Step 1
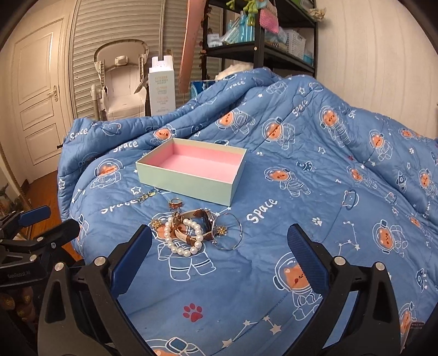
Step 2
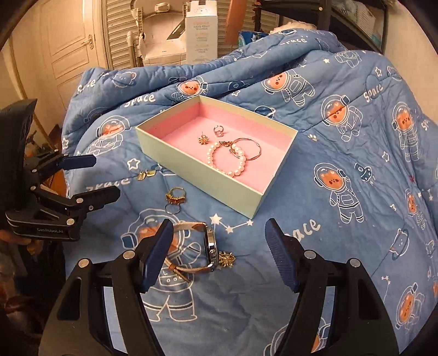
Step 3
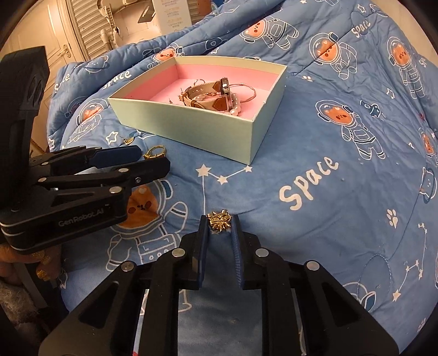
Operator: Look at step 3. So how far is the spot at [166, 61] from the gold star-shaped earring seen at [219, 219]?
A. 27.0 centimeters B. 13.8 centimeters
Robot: A
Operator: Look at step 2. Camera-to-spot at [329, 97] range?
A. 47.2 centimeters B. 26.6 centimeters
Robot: B
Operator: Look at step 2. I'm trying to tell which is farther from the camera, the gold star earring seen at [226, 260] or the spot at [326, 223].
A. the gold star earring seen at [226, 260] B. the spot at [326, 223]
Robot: B
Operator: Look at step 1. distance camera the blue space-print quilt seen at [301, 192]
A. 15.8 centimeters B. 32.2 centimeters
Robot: B
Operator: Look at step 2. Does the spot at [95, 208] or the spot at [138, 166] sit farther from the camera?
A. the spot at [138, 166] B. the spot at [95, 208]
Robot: A
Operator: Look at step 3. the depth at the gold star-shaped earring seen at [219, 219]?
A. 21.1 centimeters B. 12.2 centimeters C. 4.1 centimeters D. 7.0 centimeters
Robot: B
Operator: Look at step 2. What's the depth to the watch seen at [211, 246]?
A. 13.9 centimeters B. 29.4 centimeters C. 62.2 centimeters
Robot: A
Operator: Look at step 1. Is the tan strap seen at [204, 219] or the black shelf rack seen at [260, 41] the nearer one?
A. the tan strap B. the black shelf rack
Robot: A
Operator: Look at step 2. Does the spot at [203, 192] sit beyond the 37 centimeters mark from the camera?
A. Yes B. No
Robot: B
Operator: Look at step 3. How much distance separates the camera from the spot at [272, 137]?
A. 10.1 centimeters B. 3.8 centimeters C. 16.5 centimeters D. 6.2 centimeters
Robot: C
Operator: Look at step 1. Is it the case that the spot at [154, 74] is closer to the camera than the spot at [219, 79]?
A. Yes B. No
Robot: A
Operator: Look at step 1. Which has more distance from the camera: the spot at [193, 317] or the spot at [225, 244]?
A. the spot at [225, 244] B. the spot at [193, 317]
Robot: A
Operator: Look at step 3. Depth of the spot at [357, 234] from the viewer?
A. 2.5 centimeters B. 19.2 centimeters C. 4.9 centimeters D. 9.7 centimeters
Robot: D
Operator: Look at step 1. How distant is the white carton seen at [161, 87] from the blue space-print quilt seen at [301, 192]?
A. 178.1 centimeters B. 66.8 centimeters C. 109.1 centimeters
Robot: B
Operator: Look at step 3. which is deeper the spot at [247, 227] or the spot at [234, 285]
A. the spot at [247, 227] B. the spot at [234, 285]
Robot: A
